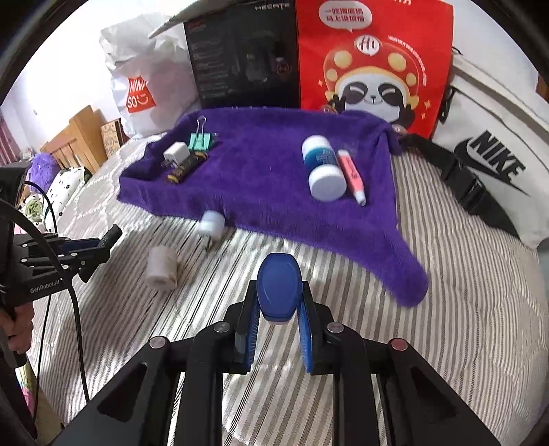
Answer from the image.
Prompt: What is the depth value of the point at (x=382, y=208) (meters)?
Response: 0.160m

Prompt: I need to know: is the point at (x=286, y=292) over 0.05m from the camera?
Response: yes

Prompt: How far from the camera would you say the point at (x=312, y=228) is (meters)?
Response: 0.164m

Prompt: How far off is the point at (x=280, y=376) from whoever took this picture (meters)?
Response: 0.122m

